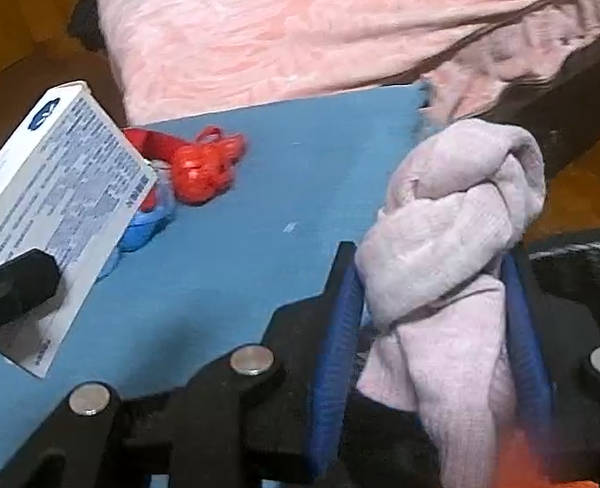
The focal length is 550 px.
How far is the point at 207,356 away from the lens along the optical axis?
1.213 ft

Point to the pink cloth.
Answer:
[452, 247]

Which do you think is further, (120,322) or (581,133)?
(581,133)

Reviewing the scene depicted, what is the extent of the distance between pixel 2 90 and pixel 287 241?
10.569 ft

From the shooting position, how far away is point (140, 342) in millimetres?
398

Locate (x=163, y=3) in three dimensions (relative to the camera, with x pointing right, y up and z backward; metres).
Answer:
(-0.256, 0.398, -0.866)

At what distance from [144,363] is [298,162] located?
0.234 meters

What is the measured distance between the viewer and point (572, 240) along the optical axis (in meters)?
0.312

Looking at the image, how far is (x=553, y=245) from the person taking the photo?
0.314 meters

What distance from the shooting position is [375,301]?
0.113 m

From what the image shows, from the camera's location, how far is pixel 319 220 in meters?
0.437

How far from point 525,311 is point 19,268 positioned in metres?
0.161

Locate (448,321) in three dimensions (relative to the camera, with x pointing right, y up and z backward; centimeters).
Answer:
(2.9, -1.6, -10.6)

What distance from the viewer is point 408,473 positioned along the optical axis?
28.0cm

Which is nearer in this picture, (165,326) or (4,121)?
(165,326)

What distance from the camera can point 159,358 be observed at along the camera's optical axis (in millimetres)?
382

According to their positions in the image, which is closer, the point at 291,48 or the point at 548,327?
the point at 548,327

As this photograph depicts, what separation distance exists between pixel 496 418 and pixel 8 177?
175mm
